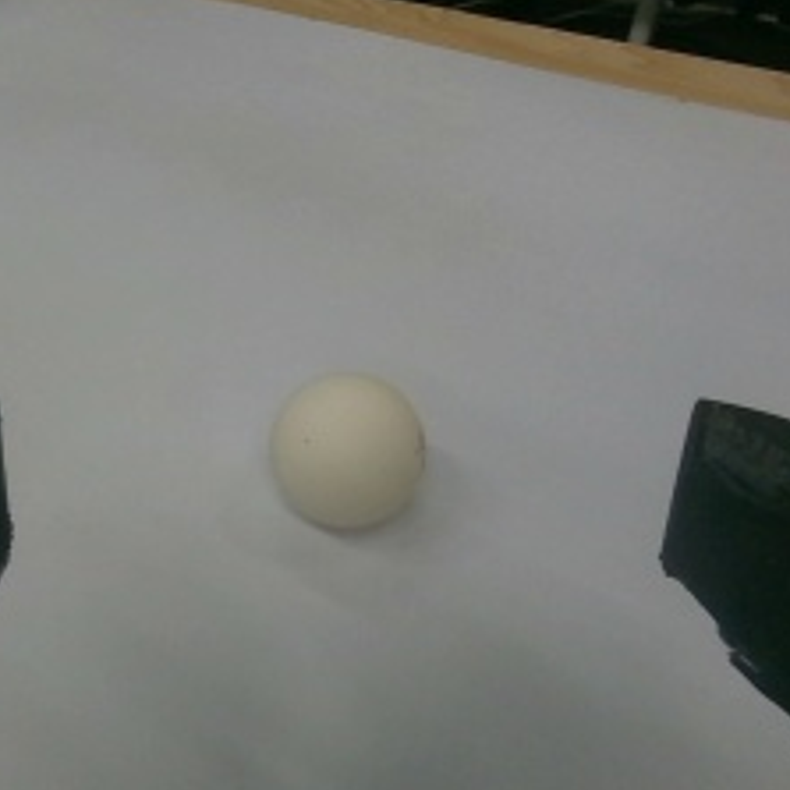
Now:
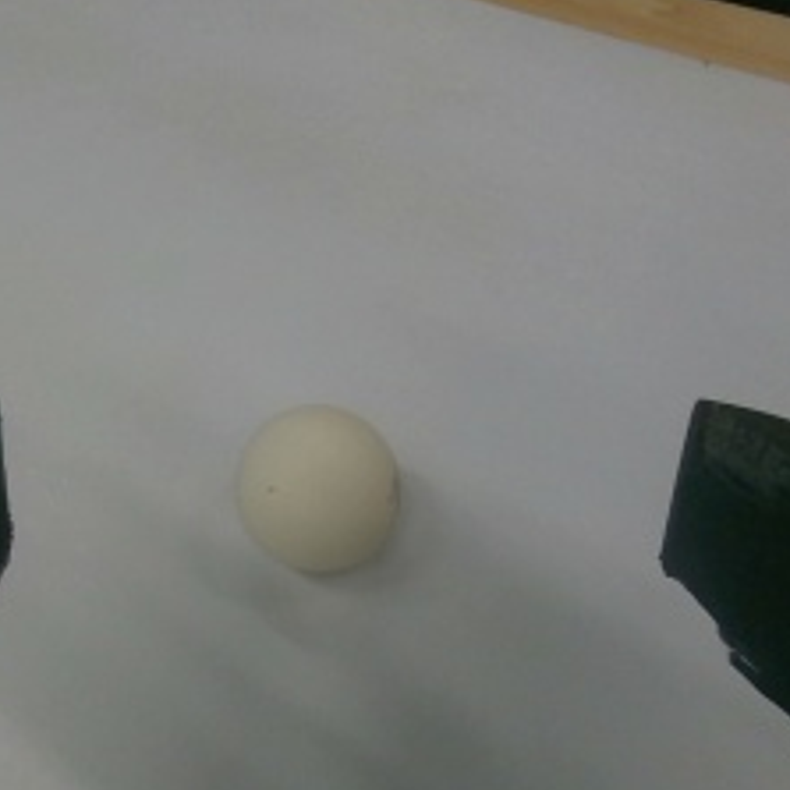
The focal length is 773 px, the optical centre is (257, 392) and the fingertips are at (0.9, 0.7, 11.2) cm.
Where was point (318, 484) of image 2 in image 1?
[351, 435]
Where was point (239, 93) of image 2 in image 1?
[252, 133]
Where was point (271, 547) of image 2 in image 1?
[301, 505]
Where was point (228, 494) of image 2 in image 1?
[258, 468]
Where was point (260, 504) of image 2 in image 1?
[295, 456]
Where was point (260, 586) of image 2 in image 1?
[286, 546]
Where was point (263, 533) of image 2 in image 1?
[296, 489]
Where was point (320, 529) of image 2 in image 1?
[354, 478]
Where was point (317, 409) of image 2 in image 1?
[348, 375]
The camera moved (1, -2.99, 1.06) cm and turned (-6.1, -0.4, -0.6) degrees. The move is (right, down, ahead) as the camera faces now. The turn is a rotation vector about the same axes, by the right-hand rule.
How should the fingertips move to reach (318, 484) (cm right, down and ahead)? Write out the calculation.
Match in image 1: (351, 435)
Lens distortion: small
With the camera's turn undone = (351, 435) rotated by (6.1, 0.4, 0.6) degrees = (356, 354)
Shift in y = 354 − 484 = -130 px
Pixels from centre = 354 − 392 = -38 px
Depth = (focal length × move down − pixels from centre × move ahead) ÷ shift = (773 × (-2.99) − (-38) × 1.06) ÷ (-130) = (-2311.27 − (-40.28)) ÷ (-130) = -2270.99 ÷ (-130) = 17.5 cm
Right of the camera = (x − centre x) × depth ÷ focal length = (318 − 257) × 17.5 ÷ 773 = 1.4 cm
Down from the camera = (y − centre y) × depth ÷ focal length = (484 − 392) × 17.5 ÷ 773 = 2.1 cm
Offset = (right, down, depth) − fingertips = (1.4, 2.1, 17.5) − (0.9, 0.7, 11.2) = (0.5, 1.4, 6.3) cm
Between the fingers? no
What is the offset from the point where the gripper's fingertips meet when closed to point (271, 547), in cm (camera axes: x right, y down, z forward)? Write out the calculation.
Match in image 1: (301, 505)
Lens distortion: small
With the camera's turn undone = (301, 505) rotated by (6.1, 0.4, 0.6) degrees = (305, 422)
Shift in y = 422 − 547 = -125 px
Pixels from centre = 422 − 392 = 30 px
Depth = (focal length × move down − pixels from centre × move ahead) ÷ shift = (773 × (-2.99) − 30 × 1.06) ÷ (-125) = (-2311.27 − 31.8) ÷ (-125) = -2343.07 ÷ (-125) = 18.7 cm
Right of the camera = (x − centre x) × depth ÷ focal length = (271 − 257) × 18.7 ÷ 773 = 0.3 cm
Down from the camera = (y − centre y) × depth ÷ focal length = (547 − 392) × 18.7 ÷ 773 = 3.7 cm
Offset = (right, down, depth) − fingertips = (0.3, 3.7, 18.7) − (0.9, 0.7, 11.2) = (-0.6, 3.0, 7.5) cm
Between the fingers? no
